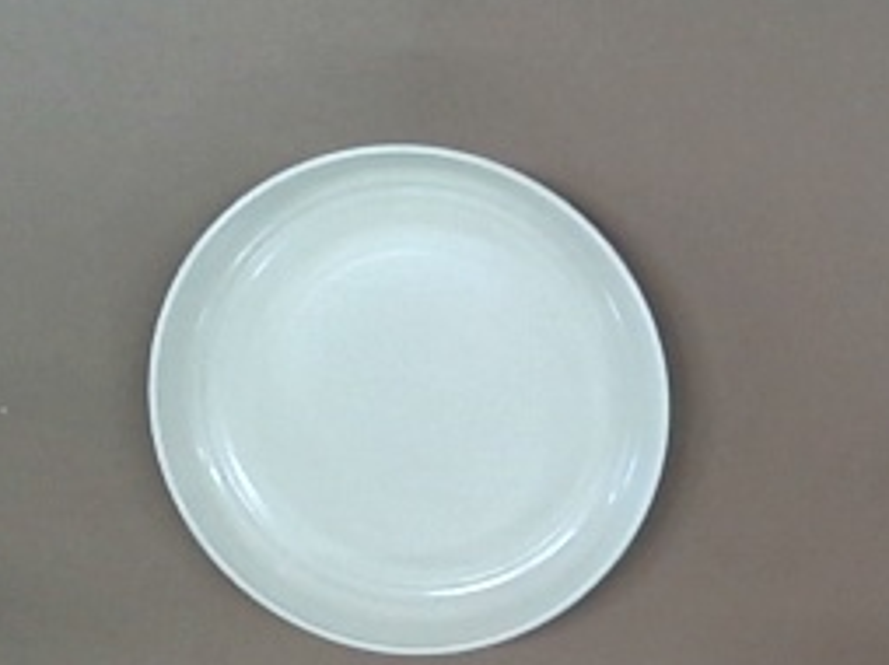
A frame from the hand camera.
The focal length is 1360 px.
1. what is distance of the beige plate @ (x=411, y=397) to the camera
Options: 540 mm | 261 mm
540 mm
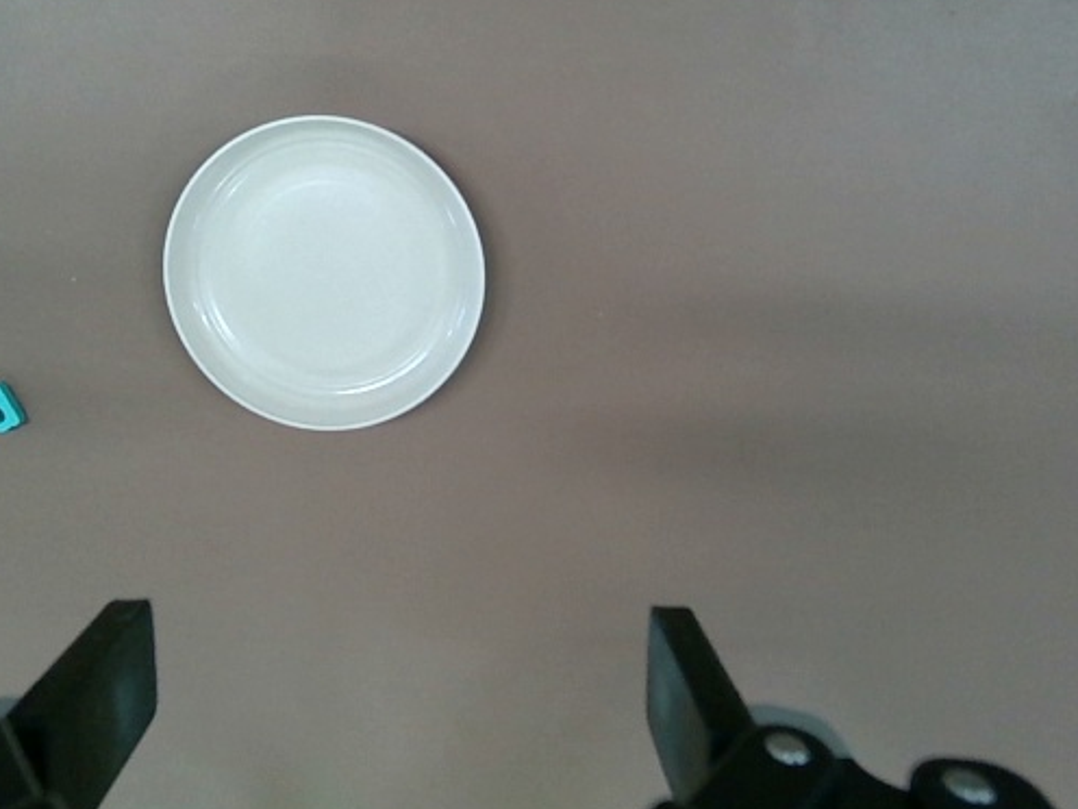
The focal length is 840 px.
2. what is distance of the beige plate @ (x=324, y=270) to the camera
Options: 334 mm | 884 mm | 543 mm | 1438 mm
543 mm
